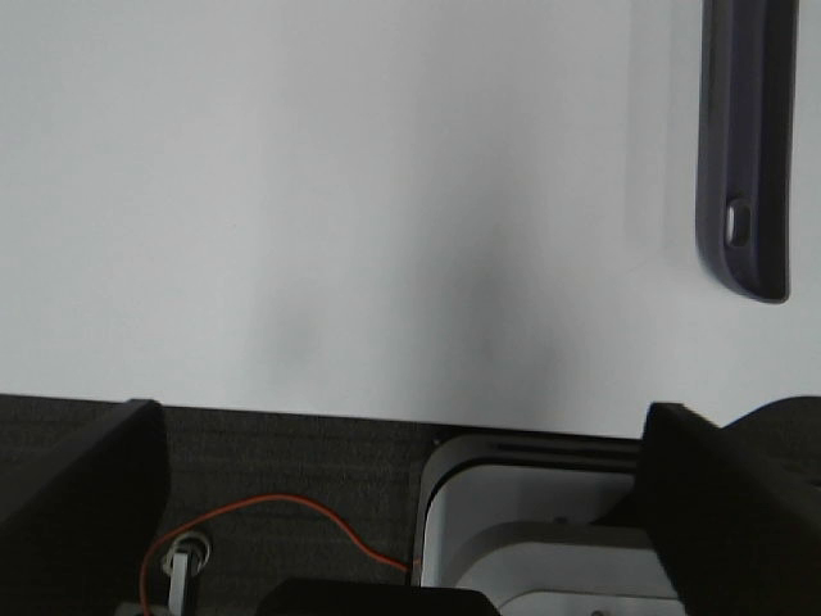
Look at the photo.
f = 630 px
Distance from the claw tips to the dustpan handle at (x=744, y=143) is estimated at 20cm.
